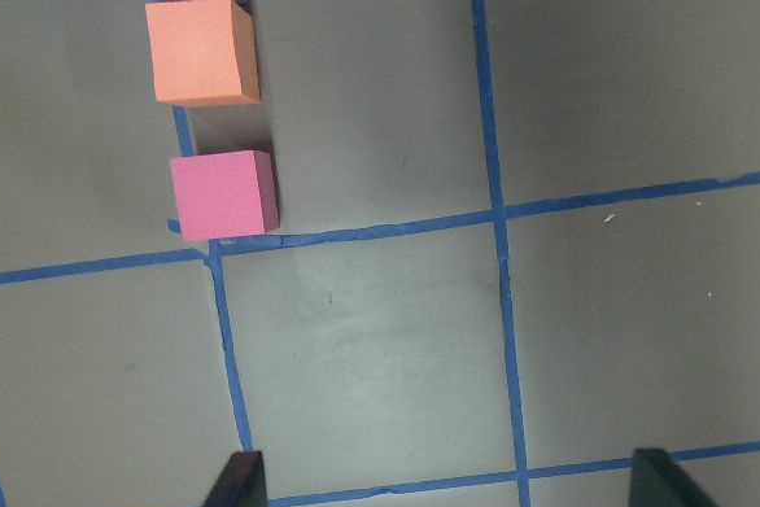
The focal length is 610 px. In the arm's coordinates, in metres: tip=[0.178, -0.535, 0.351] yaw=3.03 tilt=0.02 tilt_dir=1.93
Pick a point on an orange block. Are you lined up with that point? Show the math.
Orange block: at (202, 44)
Going straight down, the gripper lands at: (424, 260)
Offset right in the image ≈ -0.148 m
Offset up in the image ≈ 0.157 m
Image right, in the arm's axes = (cos(yaw), sin(yaw)) = (cos(3.03), sin(3.03)) = (-0.994, 0.111)
Image up, in the arm's axes = (-sin(yaw), cos(yaw)) = (-0.111, -0.994)
Move = offset right · image right + offset up · image up = -0.148 · (-0.994, 0.111) + 0.157 · (-0.111, -0.994) = (0.130, -0.172) m
Target = tip + move = (0.178, -0.535) + (0.130, -0.172) = (0.308, -0.707) m
Length of the move = √(0.130² + (-0.172)²) = 0.216 m
Lined up (within 0.02 m)? 0.216 ≥ 0.02, so no
